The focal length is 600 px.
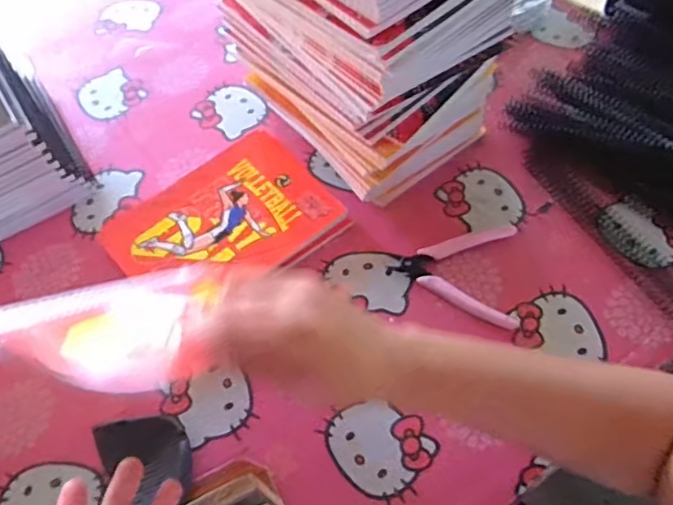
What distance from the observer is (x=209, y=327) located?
0.307m

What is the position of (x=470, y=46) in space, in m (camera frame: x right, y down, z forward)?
(0.106, -0.163, 0.473)

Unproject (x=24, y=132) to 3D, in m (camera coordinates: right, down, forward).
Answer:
(-0.287, -0.110, 0.553)

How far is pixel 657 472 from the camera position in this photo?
0.374 m

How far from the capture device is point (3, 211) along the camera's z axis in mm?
593

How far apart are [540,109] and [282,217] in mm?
288

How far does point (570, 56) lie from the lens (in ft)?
2.210

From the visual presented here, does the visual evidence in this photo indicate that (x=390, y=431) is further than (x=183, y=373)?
Yes

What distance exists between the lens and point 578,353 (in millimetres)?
506

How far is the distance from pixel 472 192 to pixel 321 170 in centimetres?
15.7

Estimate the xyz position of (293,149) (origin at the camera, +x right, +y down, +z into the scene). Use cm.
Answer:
(-4.7, -11.1, 64.8)

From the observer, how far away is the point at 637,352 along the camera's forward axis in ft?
1.642

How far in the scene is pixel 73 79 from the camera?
2.401 feet

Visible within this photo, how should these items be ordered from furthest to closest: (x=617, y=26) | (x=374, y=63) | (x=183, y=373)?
(x=617, y=26), (x=374, y=63), (x=183, y=373)

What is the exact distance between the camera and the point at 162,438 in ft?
1.594

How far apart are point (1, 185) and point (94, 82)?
214mm

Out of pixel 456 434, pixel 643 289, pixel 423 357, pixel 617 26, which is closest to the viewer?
pixel 423 357

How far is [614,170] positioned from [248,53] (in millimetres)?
369

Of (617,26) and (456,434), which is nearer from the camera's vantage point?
(456,434)

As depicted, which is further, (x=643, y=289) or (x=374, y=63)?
(x=643, y=289)

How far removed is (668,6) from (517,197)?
27.9 centimetres

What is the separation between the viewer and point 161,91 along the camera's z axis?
715 mm

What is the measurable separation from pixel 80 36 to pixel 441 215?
53.4 centimetres
